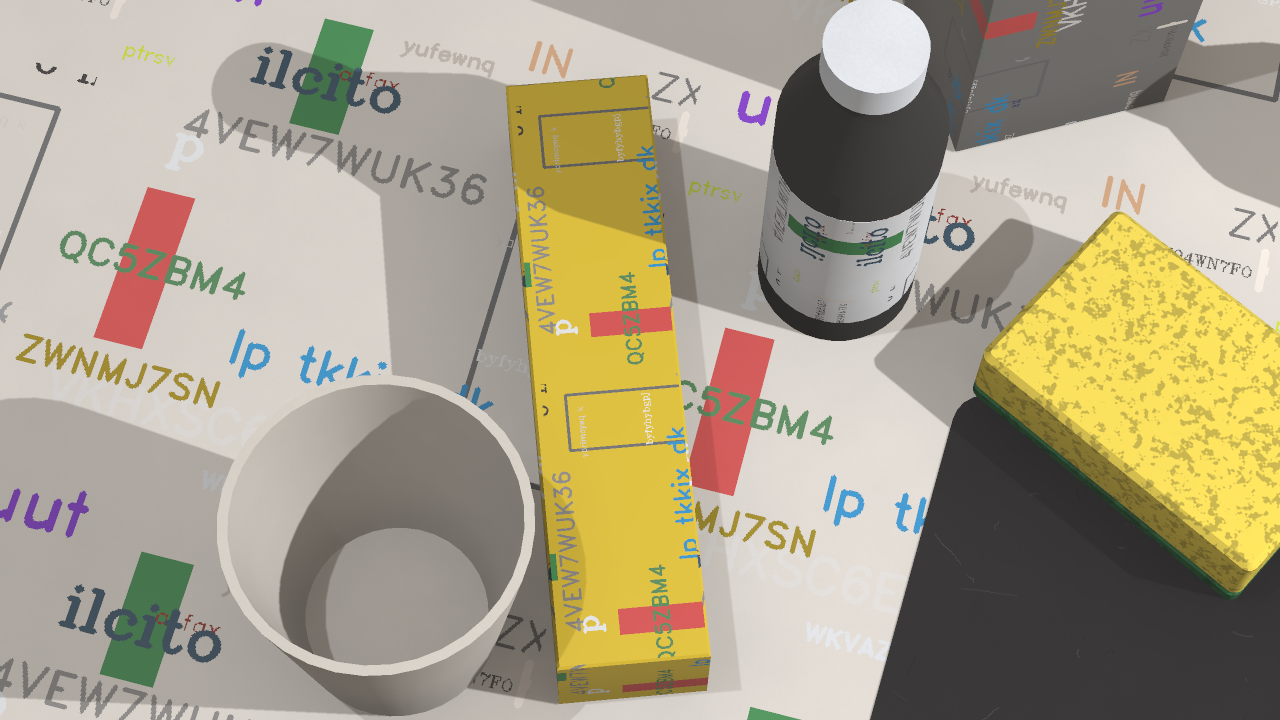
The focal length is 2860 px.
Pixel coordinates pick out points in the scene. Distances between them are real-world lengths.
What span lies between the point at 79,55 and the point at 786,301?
0.832 feet

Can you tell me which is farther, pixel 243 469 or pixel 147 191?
pixel 147 191

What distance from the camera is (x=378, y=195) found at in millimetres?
940

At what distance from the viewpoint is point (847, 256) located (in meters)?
0.861

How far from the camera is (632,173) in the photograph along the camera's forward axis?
0.902 metres

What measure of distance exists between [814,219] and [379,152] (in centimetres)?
17.3

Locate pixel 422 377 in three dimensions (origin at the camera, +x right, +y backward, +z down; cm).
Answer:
(-7.0, -91.6, 0.6)

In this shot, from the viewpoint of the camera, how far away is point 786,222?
0.863 metres

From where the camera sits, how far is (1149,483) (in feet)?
2.858

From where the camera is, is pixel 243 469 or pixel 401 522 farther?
pixel 401 522

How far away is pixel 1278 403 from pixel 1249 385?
0.41 inches

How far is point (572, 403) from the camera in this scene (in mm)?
872

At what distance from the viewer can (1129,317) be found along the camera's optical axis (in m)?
0.892

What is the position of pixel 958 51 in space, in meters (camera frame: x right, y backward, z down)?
(0.101, -0.911, -0.098)

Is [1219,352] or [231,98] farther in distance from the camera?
[231,98]

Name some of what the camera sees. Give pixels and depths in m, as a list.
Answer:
- bottle [853, 174]: 0.818 m
- cup [379, 538]: 0.891 m

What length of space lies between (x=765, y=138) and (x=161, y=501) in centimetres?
23.1

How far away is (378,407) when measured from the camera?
828 mm
